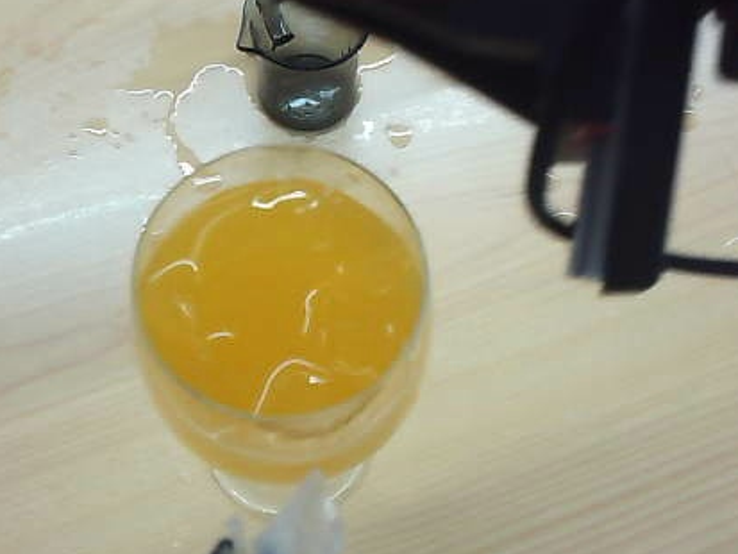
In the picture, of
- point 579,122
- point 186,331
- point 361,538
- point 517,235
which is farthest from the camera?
point 517,235

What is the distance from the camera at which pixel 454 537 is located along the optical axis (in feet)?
1.14

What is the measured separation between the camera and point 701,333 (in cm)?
39.0

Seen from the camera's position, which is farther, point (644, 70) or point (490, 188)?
point (490, 188)

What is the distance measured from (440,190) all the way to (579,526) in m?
0.17

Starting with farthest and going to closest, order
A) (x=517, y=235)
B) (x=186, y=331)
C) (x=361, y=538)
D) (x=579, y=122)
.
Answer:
(x=517, y=235) > (x=361, y=538) > (x=186, y=331) > (x=579, y=122)

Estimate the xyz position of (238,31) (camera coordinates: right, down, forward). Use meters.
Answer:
(-0.071, -0.134, 0.433)

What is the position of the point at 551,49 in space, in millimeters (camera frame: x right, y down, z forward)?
(30, -38, 135)

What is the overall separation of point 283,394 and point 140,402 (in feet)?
0.64

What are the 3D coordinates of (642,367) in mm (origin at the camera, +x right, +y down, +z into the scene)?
(125, 41, 382)

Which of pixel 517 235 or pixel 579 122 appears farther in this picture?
pixel 517 235

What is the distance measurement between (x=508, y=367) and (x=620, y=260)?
0.749 ft

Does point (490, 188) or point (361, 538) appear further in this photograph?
point (490, 188)

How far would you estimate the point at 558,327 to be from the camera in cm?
38.6

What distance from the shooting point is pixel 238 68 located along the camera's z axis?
424 mm

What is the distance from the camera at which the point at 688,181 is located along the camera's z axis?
1.375 feet

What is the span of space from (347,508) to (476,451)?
6.2cm

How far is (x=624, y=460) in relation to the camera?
0.37 meters

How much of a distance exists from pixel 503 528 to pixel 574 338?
93 millimetres

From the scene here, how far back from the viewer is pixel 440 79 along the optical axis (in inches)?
16.97

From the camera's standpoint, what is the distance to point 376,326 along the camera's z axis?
188 millimetres

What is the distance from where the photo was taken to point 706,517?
1.180 ft
